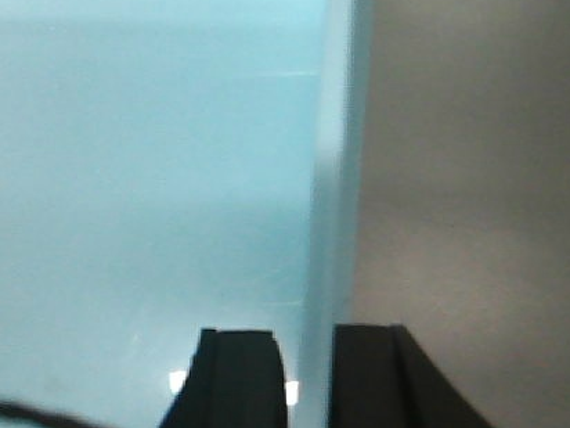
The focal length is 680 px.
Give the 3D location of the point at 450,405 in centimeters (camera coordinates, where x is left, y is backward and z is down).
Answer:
(-2.2, -9.1, 2.5)

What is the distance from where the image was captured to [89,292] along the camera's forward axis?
0.21m

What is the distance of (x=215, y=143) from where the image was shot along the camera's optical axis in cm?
21.2

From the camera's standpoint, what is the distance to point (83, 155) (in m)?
0.21

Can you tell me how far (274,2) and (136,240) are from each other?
0.285 ft

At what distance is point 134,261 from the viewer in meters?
0.21

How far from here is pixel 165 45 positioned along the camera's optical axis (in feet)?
0.71

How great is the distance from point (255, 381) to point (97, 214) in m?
0.13

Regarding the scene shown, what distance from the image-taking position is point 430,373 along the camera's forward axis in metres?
0.10

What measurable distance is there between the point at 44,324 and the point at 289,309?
7.5cm

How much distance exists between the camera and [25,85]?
21.9 centimetres

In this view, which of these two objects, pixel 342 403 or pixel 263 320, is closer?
pixel 342 403

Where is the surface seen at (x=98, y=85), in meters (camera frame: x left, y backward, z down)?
(0.058, -0.216, -0.040)

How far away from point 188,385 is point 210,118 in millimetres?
128

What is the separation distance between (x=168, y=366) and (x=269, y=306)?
35 millimetres

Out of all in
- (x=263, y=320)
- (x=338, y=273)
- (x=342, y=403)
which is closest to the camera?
(x=342, y=403)

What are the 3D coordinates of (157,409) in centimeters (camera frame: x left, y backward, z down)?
(3.7, -20.6, 5.7)

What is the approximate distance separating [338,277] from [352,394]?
5.3 cm

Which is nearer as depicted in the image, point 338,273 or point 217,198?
point 338,273

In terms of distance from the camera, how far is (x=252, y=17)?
0.713 feet

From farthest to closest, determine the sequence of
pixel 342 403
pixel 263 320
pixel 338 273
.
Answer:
1. pixel 263 320
2. pixel 338 273
3. pixel 342 403

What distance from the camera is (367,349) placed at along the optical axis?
0.343ft
